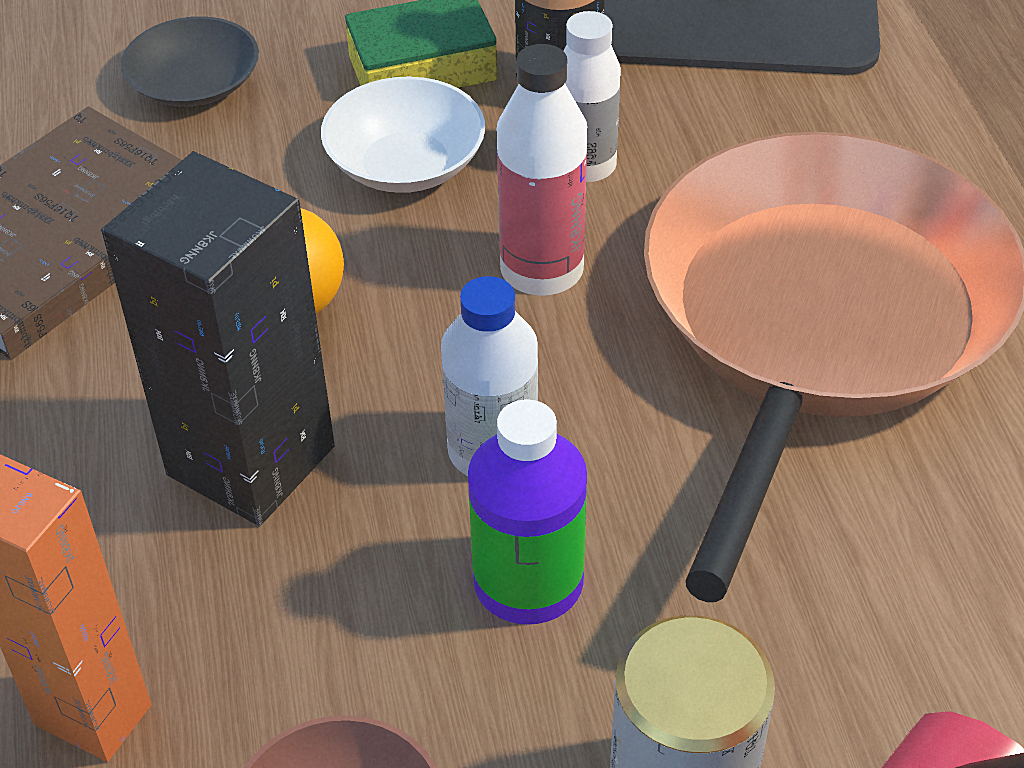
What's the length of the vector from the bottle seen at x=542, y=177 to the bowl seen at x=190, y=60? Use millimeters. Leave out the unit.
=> 374
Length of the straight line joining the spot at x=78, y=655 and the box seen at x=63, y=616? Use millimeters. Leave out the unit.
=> 34
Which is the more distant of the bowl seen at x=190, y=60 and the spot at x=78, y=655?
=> bowl seen at x=190, y=60
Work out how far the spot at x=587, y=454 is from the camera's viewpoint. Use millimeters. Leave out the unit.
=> 1016
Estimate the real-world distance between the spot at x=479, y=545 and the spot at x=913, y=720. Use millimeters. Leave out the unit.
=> 247
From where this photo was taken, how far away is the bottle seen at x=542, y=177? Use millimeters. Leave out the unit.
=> 1030
